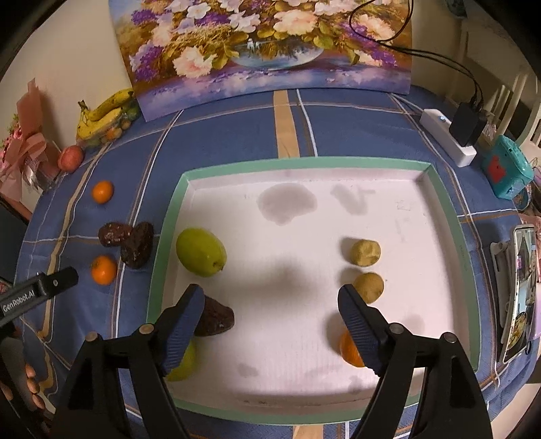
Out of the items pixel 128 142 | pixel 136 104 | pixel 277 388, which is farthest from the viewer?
pixel 136 104

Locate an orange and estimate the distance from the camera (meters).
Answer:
(349, 351), 0.119 meters

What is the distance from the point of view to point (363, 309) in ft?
0.27

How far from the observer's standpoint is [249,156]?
0.797 ft

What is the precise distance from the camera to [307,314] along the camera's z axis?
0.16 metres

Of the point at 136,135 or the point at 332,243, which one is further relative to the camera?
the point at 136,135

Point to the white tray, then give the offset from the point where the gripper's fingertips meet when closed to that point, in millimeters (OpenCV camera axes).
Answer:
[304,164], offset (35, -105, 72)

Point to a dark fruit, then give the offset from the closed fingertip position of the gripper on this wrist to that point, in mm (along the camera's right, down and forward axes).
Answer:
(216, 319), offset (-41, 29, 12)

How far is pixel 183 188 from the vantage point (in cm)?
21.2

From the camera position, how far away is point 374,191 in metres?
0.20

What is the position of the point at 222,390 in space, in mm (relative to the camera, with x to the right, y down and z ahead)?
(-40, 135, 135)

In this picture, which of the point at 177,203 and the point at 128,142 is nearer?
the point at 177,203

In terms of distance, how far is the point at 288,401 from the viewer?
0.413 feet

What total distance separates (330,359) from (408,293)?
0.294ft

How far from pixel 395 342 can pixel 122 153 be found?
0.47 meters

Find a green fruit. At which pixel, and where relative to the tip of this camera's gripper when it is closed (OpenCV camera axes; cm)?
(201,252), offset (-5.5, -2.0, 2.8)

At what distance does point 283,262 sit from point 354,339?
10.4cm

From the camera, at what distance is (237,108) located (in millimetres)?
310

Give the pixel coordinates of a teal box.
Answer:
(509, 171)

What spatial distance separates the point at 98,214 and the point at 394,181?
0.42 meters

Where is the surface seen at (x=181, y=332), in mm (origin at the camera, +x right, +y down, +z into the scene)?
(-38, 44, 77)

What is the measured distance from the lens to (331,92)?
31.0 centimetres

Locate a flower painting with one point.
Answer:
[267, 44]
